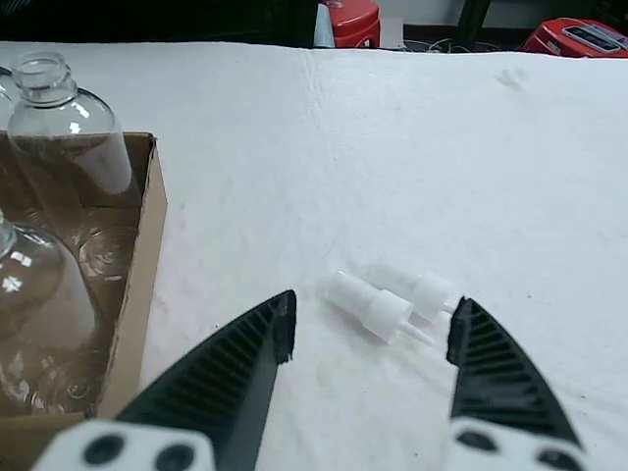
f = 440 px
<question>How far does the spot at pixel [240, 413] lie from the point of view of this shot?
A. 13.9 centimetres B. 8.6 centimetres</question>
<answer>B</answer>
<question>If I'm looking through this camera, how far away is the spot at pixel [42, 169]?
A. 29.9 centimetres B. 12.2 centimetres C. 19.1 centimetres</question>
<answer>C</answer>
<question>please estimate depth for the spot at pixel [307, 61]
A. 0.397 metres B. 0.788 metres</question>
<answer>A</answer>
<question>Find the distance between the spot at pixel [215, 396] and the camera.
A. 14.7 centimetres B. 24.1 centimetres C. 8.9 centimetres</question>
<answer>C</answer>
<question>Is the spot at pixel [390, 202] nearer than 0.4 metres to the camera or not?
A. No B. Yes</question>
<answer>B</answer>
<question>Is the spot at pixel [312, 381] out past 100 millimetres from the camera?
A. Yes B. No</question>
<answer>A</answer>
